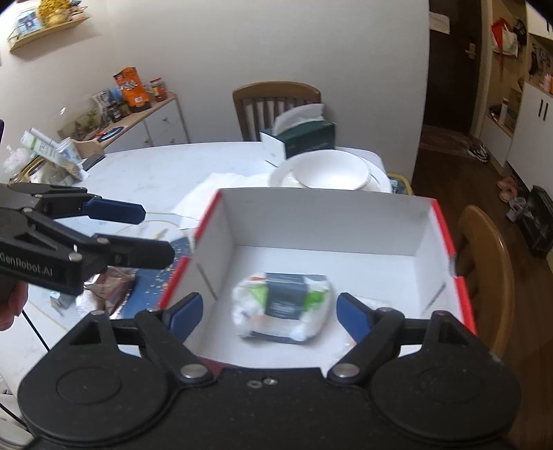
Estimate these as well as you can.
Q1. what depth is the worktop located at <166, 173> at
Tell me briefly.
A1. Maybe 606 mm.

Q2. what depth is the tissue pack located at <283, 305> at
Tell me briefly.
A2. Maybe 268 mm.

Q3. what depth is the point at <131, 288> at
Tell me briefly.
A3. Maybe 363 mm.

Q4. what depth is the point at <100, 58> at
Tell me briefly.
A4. Maybe 922 mm.

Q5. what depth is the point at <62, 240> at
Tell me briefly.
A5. Maybe 98 mm.

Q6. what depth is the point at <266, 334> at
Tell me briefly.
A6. Maybe 278 mm.

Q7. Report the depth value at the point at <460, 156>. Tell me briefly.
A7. Roughly 1895 mm from the viewpoint.

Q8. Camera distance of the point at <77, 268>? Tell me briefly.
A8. It's 92 mm away.

